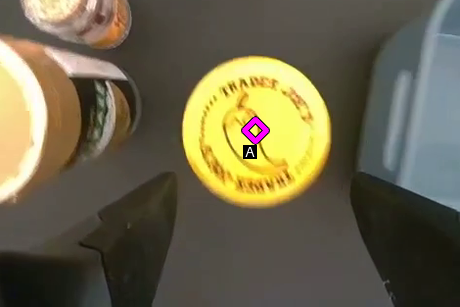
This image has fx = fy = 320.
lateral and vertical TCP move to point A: 0.3 cm to the left and 2.0 cm up
